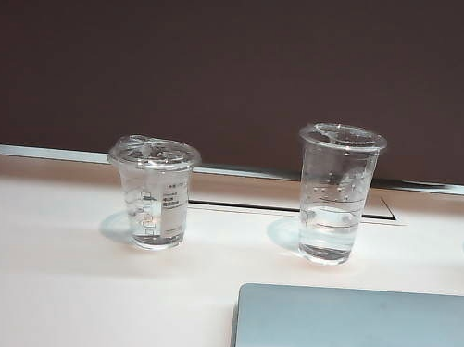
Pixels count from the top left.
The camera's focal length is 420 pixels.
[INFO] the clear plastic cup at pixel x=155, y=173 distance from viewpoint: 44 centimeters
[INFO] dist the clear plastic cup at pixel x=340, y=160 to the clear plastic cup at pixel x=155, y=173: 19 centimeters
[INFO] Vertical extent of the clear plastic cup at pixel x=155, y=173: 11 centimeters
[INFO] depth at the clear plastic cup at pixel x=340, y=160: 43 centimeters
